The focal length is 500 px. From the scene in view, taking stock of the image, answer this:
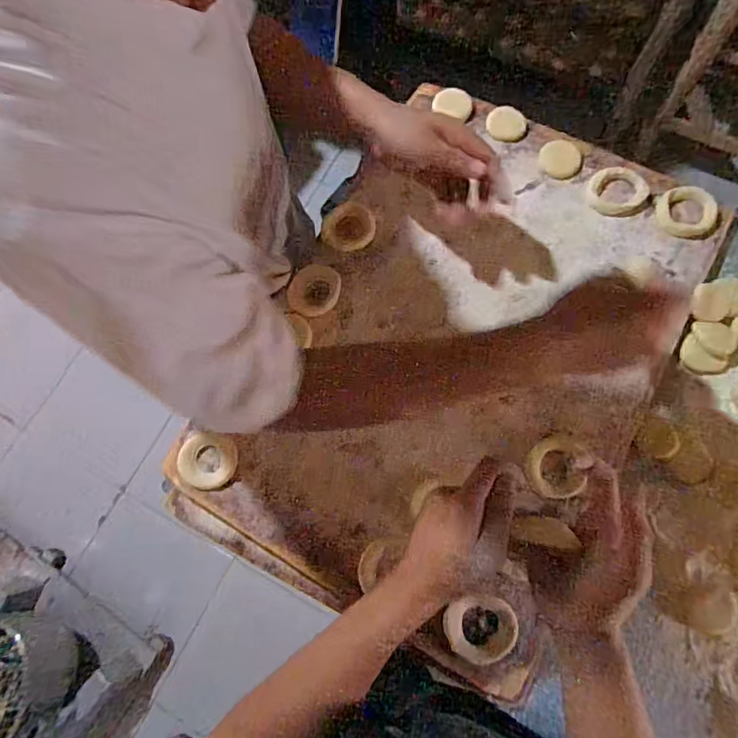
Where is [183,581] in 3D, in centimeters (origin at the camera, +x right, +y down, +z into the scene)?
(-54.8, 62.8, 147.1)

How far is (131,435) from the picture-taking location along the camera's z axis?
1.63 m

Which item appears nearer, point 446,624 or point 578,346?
point 446,624

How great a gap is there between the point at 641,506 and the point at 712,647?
0.14 meters

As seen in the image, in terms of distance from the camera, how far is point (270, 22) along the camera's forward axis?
3.143ft

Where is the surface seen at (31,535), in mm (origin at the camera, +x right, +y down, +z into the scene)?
(-998, 492, 1470)

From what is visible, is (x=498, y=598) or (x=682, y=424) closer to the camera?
(x=498, y=598)

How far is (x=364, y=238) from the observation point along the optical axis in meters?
0.63

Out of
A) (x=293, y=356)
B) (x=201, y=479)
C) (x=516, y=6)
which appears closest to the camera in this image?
(x=293, y=356)

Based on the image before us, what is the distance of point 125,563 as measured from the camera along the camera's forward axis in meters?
1.47

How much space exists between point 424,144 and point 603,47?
1319 mm

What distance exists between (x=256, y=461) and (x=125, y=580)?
119.3 centimetres

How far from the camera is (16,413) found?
5.258 feet

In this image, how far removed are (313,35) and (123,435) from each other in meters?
1.29

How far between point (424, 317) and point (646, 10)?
1.33 metres

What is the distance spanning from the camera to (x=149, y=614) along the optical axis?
1.42m

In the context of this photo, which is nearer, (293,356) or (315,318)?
(293,356)

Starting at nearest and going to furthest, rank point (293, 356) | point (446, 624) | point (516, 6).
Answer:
1. point (293, 356)
2. point (446, 624)
3. point (516, 6)

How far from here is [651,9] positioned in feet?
4.29

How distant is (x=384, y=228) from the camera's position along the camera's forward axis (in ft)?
2.08

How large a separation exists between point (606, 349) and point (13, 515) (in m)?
1.69

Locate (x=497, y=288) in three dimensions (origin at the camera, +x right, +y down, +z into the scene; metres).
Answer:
(0.150, -0.095, 0.584)

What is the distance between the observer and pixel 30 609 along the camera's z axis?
51.81 inches
